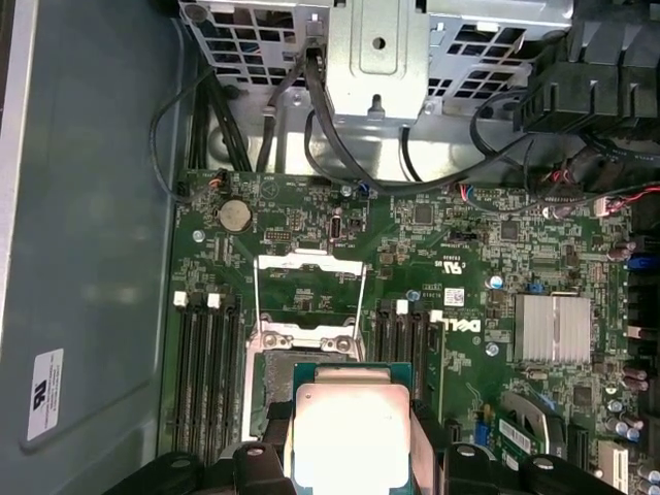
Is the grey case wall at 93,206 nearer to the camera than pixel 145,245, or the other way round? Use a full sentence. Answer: Depth-wise, of pixel 145,245 and the grey case wall at 93,206, the nearer is the grey case wall at 93,206.
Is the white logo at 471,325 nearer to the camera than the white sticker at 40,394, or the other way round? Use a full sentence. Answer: Depth-wise, of the white sticker at 40,394 and the white logo at 471,325, the nearer is the white sticker.
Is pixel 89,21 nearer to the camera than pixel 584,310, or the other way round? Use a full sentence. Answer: Depth-wise, of pixel 584,310 and pixel 89,21, the nearer is pixel 89,21.
